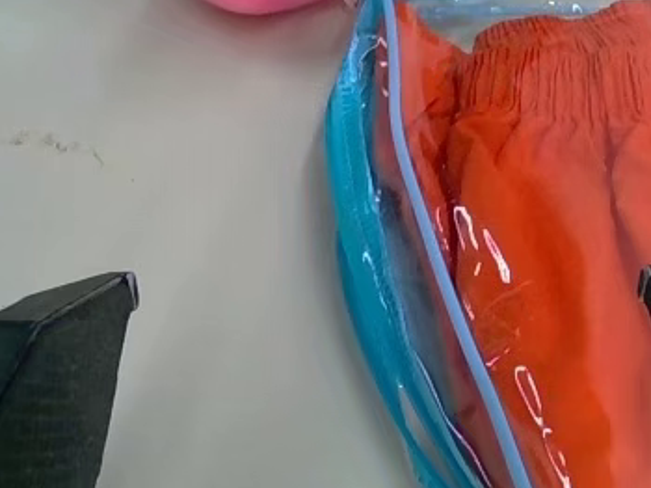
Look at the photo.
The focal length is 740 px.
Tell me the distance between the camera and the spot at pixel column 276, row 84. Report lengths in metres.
0.29 m
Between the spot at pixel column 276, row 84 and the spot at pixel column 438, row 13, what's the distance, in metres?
0.07 m
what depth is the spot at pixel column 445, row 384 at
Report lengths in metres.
0.19 m
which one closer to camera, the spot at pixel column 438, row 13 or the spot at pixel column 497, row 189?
the spot at pixel column 497, row 189
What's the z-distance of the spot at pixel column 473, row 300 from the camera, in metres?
0.20 m
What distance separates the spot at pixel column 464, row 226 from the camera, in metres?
0.21 m
